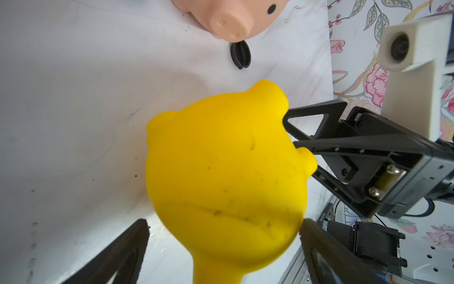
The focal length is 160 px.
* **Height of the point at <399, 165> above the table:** 14.4 cm.
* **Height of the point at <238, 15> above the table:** 6.3 cm.
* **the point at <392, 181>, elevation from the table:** 14.0 cm.
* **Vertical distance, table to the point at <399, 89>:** 14.6 cm.
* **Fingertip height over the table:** 7.0 cm.
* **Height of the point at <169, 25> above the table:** 0.0 cm.
